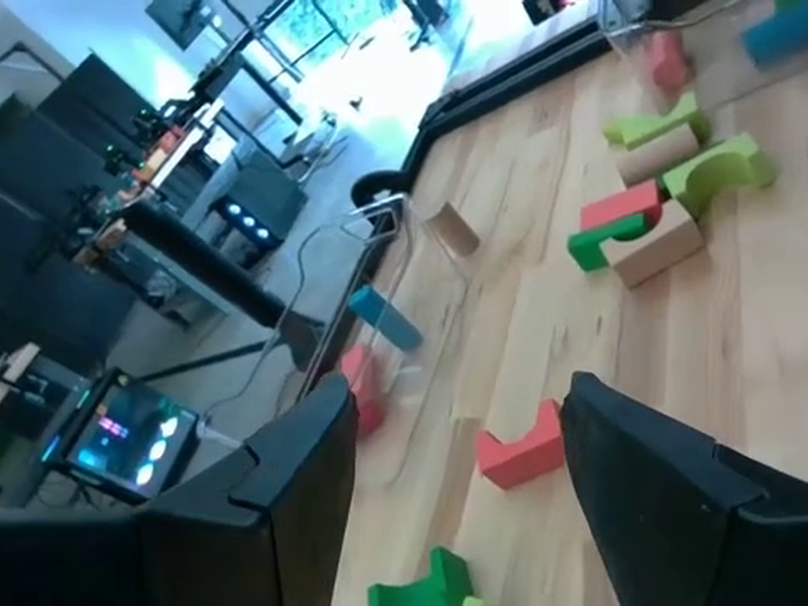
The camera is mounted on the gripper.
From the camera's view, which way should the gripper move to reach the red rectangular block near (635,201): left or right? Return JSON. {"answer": "right"}
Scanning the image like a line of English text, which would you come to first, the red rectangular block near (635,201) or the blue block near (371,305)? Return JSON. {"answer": "the blue block"}
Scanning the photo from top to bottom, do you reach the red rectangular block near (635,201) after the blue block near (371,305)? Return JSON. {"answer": "no"}
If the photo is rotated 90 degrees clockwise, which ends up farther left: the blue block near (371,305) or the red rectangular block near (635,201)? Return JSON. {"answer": "the blue block"}
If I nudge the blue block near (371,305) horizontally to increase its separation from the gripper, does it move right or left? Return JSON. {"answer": "left"}
